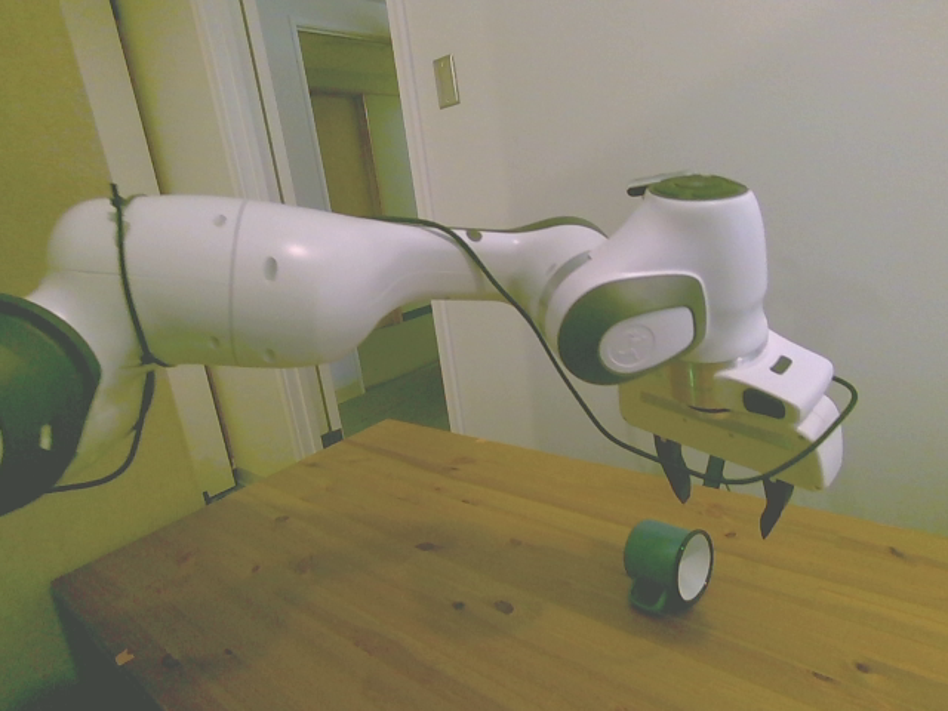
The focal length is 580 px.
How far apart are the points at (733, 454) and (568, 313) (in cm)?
22.4
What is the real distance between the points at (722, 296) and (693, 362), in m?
0.06
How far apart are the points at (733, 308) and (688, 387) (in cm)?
7.5
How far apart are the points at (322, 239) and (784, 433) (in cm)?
37.2
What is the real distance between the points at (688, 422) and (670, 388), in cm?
6.1
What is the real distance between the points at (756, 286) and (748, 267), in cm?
2.0
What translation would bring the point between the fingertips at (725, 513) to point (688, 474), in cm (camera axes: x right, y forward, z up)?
-3.1, 1.7, 3.5
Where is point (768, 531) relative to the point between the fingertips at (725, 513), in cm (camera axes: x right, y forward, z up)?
1.9, -4.7, -0.4
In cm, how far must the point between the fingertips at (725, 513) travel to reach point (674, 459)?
7.5
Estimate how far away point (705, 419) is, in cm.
50.6
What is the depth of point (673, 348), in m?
0.41
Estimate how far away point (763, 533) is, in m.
0.54
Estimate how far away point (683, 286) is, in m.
0.39
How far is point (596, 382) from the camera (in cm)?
42.5
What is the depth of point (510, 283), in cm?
49.1
